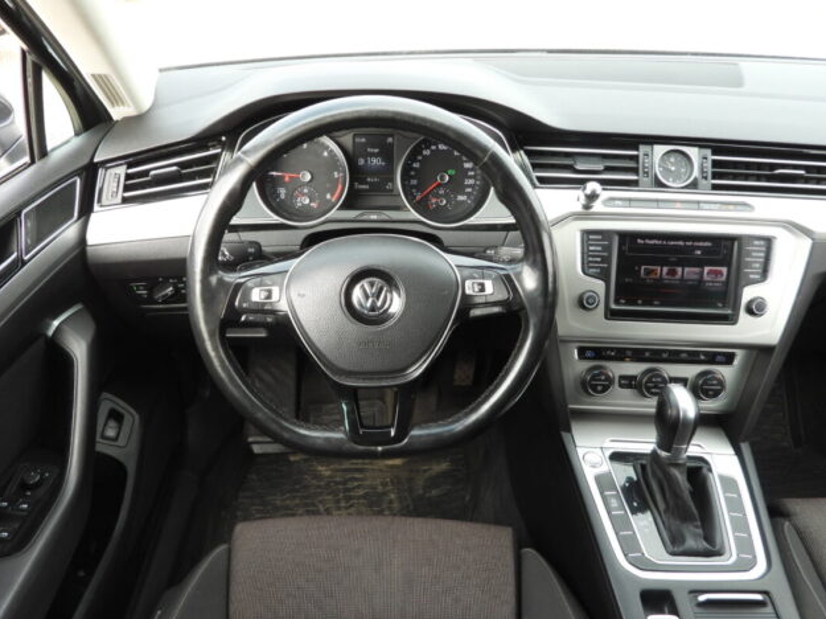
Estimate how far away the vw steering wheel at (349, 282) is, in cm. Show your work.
Endpoints: (187, 275), (556, 275)
Actual size ~ 38.6 cm
Size in the image = 556 - 187 = 369 px
Focal length ~ 650 px
Depth = focal length * actual size / size in the image = 650 * 38.6 / 369 = 68.0 cm
